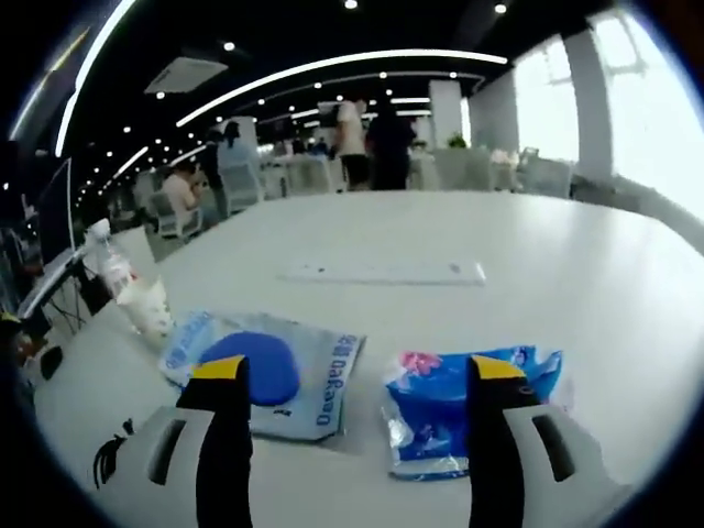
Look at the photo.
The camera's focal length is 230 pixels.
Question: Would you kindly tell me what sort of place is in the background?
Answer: A large, open office

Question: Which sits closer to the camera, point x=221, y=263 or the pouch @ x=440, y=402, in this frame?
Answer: the pouch @ x=440, y=402

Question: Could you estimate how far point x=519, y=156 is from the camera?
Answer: 2.042 meters

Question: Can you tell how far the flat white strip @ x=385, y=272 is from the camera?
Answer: 0.327 meters

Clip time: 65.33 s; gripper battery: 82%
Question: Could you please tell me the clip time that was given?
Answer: The clip time given is 65.33 s.

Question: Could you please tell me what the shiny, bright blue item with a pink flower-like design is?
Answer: It looks like a plastic packet, possibly a pack of tissues or wipes.

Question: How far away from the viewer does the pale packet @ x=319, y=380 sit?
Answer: 0.164 meters

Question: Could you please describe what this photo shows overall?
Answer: A two-fingered gripper with yellow tips reaches over a white table that holds a couple of packets, a cup and a long pale strip. Behind the table is a large office-like room with several people, chairs and a dark ceiling with bright lights. Daylight comes in through tall windows on the right.

